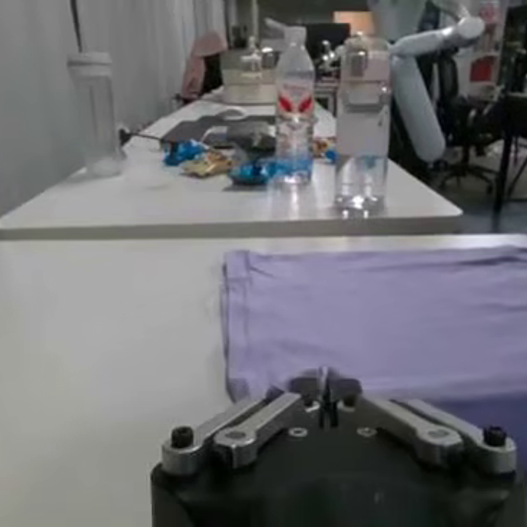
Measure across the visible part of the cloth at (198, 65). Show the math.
Physical size: about 65.1 cm
Opposite edges: (182, 95), (217, 33)
Size in pixels = sqrt((217 - 182)^2 + (95 - 33)^2) = 71 px
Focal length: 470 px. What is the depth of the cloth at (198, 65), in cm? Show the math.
Distance from the camera = focal length * physical size / size in pixels = 470 * 65.1 / 71 = 430.9 cm
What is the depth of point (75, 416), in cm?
26.5
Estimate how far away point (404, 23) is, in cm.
195.4
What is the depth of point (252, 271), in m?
0.435
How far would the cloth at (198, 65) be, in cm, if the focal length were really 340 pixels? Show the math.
Distance from the camera = focal length * physical size / size in pixels = 340 * 65.1 / 71 = 311.7 cm
